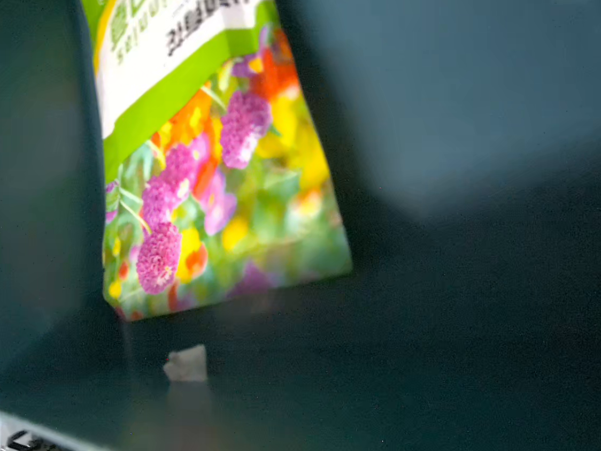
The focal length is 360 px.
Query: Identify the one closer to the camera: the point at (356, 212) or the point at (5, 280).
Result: Measured from the camera, the closer of the point at (356, 212) and the point at (5, 280) is the point at (356, 212).
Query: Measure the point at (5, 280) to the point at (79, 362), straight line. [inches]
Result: In the real scene, the point at (5, 280) and the point at (79, 362) are separated by 1.8 inches, point to point.
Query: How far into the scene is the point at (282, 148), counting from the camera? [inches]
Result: The point at (282, 148) sits 3.7 inches from the camera.
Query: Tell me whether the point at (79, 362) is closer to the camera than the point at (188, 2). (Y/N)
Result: N
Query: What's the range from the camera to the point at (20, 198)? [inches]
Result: The point at (20, 198) has a depth from the camera of 5.2 inches.
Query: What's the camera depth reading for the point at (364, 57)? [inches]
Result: The depth of the point at (364, 57) is 3.6 inches.
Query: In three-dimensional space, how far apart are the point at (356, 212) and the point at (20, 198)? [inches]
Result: The point at (356, 212) and the point at (20, 198) are 5.4 inches apart.
